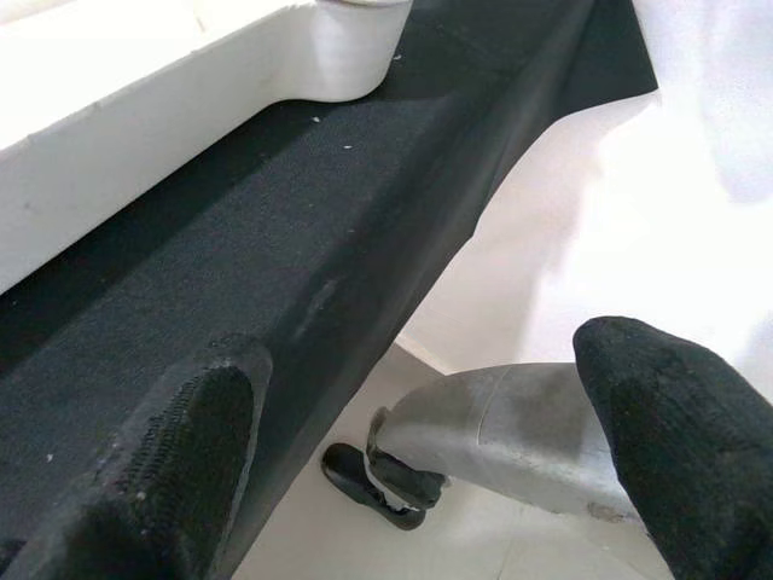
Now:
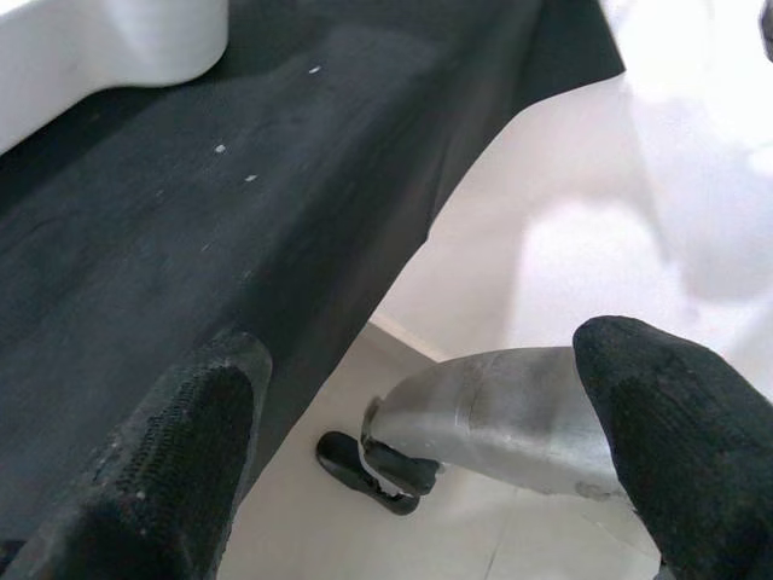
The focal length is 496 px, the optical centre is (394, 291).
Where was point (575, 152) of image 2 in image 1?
[605, 166]
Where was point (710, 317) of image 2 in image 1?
[731, 336]
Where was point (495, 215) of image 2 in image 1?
[519, 227]
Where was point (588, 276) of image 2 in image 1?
[609, 291]
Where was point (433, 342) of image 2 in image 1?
[444, 356]
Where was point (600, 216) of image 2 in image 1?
[626, 231]
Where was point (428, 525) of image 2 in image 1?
[433, 542]
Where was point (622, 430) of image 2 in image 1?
on the gripper
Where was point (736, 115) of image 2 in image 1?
out of view
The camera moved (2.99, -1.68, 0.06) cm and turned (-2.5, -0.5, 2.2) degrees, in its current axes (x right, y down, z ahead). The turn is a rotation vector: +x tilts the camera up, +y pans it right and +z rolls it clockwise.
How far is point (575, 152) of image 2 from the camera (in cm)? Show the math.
Same point in image 1: (605, 166)
Lens distortion: small
With the camera's turn undone = (605, 166) rotated by (2.5, 0.5, -2.2) degrees = (607, 134)
Shift in x = 607 - 575 = 32 px
Pixels from centre = 607 - 394 = 213 px
Depth = (focal length · move right - pixels from centre · move ahead) / shift = (496 · 2.99 - 213 · 0.06) / 32 = (1483.04 - 12.78) / 32 = 1470.26 / 32 = 45.9 cm
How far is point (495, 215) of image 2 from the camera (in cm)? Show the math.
Same point in image 1: (519, 227)
Lens distortion: small
With the camera's turn undone = (519, 227) rotated by (2.5, 0.5, -2.2) degrees = (521, 200)
Shift in x = 521 - 495 = 26 px
Pixels from centre = 521 - 394 = 127 px
Depth = (focal length · move right - pixels from centre · move ahead) / shift = (496 · 2.99 - 127 · 0.06) / 26 = (1483.04 - 7.62) / 26 = 1475.42 / 26 = 56.7 cm
